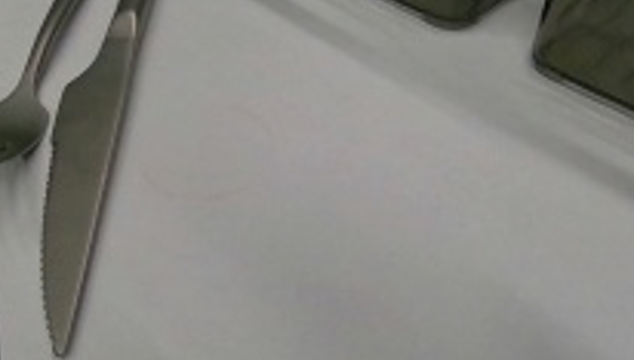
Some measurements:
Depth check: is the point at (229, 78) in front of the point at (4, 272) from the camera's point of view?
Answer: nope
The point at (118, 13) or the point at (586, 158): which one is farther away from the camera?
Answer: point at (118, 13)
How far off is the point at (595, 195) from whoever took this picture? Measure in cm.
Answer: 17.9
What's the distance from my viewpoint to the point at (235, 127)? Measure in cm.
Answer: 19.8
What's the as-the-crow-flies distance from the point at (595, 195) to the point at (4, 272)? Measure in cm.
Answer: 15.2
